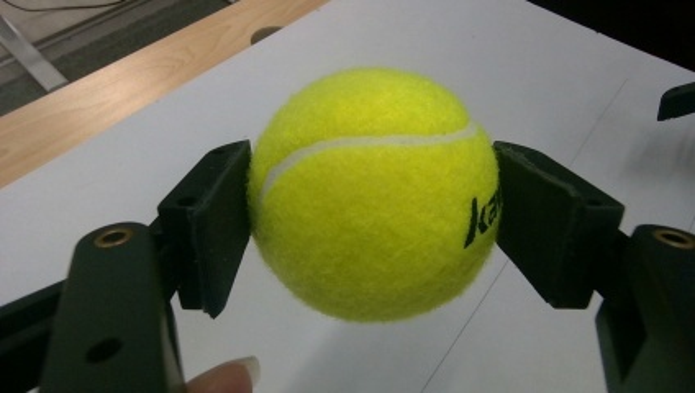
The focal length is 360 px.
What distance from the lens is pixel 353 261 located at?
0.064m

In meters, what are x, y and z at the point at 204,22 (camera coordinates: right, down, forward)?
(-0.166, -0.202, 0.408)

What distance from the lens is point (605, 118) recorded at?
1.079ft

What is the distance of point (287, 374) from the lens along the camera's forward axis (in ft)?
0.649

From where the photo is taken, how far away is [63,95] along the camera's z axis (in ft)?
1.085

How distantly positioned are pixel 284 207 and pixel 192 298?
3.3cm

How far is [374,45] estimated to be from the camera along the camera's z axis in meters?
0.366

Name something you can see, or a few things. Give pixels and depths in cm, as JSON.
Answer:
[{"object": "tennis ball", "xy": [374, 192], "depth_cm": 6.1}]

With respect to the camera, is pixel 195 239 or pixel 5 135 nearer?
pixel 195 239

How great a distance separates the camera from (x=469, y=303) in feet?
0.745

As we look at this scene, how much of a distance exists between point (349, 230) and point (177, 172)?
0.242 meters

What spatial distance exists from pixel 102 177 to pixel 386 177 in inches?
10.79

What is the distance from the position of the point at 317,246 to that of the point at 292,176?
0.014 meters

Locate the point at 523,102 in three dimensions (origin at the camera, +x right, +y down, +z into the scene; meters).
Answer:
(0.166, -0.089, 0.334)

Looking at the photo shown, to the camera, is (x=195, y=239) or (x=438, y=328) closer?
(x=195, y=239)

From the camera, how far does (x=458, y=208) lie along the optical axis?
64 mm

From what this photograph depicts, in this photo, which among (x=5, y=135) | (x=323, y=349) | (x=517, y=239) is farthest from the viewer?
(x=5, y=135)

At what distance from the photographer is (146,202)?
25.1 centimetres
